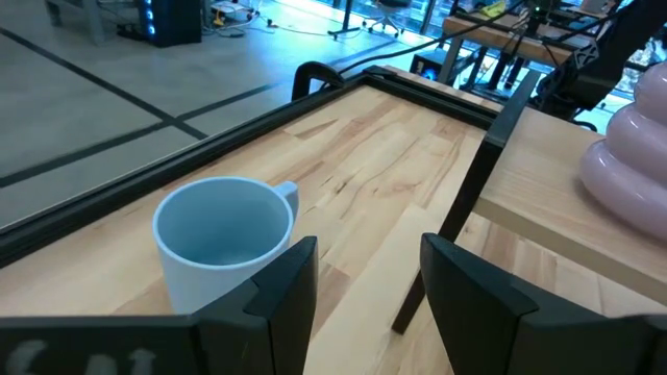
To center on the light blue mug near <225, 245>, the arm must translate left.
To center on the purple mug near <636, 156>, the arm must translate right.
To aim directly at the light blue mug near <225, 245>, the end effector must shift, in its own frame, down.
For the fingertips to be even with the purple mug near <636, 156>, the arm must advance 76 millimeters.
